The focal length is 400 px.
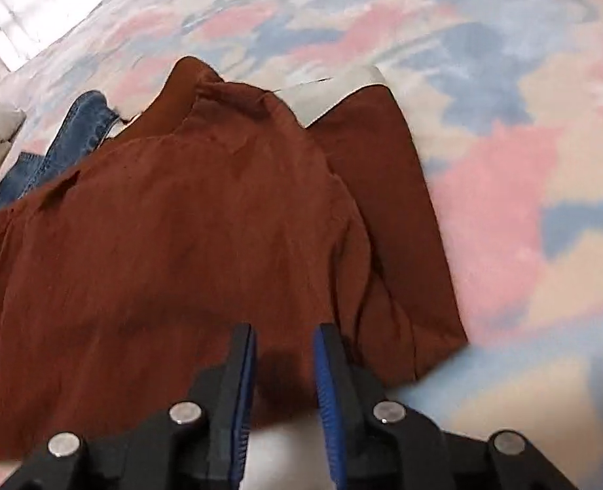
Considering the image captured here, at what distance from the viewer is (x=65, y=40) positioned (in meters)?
0.855

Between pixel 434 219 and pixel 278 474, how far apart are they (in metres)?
0.111

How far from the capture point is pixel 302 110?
22.3 centimetres

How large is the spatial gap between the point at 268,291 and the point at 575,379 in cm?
11.2

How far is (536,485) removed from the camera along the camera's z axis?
56 millimetres

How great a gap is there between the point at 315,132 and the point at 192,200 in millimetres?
73

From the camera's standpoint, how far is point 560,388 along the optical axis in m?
0.101

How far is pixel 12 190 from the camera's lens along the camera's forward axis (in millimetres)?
339

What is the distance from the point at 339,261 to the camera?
14.1 centimetres

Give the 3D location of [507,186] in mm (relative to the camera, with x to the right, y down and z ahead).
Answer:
(88, -24, 155)

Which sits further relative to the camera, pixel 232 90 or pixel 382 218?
pixel 232 90

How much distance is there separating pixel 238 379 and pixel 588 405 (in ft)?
0.342

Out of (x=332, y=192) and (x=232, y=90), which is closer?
(x=332, y=192)

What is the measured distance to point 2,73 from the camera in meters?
1.127

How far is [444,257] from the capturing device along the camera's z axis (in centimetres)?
14.3

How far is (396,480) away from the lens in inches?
2.48

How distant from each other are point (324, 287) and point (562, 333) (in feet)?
0.275

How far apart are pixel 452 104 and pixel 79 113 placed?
321 mm

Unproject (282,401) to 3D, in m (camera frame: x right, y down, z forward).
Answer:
(-0.006, 0.052, 0.127)

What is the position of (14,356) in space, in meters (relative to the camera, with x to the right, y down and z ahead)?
(-0.133, 0.054, 0.149)

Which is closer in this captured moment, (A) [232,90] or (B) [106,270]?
(B) [106,270]

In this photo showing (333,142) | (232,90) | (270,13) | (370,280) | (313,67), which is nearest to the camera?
(370,280)

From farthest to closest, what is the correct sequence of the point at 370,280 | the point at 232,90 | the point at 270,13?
the point at 270,13
the point at 232,90
the point at 370,280
